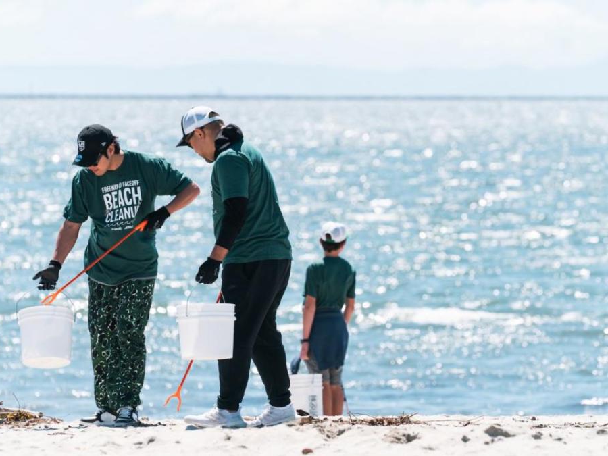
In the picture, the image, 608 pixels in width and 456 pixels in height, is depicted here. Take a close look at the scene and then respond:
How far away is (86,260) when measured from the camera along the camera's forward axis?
15.1 meters

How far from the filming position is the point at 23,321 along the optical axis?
14.6 metres

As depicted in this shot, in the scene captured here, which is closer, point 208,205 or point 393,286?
point 393,286

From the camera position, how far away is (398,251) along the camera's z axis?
193 feet

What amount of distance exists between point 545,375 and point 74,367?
5.94 meters

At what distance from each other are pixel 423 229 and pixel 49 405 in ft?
131

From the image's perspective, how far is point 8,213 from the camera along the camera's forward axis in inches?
2926

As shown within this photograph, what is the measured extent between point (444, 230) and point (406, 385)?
36284 mm

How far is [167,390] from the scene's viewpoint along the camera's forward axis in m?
31.2

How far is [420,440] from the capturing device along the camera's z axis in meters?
13.9

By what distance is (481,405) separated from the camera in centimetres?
2922

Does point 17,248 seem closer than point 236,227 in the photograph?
No

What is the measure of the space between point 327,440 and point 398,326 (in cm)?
2586

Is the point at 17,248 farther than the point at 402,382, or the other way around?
the point at 17,248

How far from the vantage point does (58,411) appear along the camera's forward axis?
2822 centimetres

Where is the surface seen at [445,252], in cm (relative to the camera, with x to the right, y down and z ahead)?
(318, 56, 5857)

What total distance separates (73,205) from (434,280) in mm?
35224

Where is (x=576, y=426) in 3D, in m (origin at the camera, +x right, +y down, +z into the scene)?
(1.60, 1.16, 15.25)

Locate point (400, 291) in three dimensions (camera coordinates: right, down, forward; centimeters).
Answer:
(174, 114, 4683)

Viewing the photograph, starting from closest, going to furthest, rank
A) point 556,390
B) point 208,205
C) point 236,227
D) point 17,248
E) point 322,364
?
point 236,227 → point 322,364 → point 556,390 → point 17,248 → point 208,205

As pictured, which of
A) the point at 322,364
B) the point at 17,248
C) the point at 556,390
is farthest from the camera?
the point at 17,248

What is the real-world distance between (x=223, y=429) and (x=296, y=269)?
36392mm

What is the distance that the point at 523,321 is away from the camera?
40447 millimetres
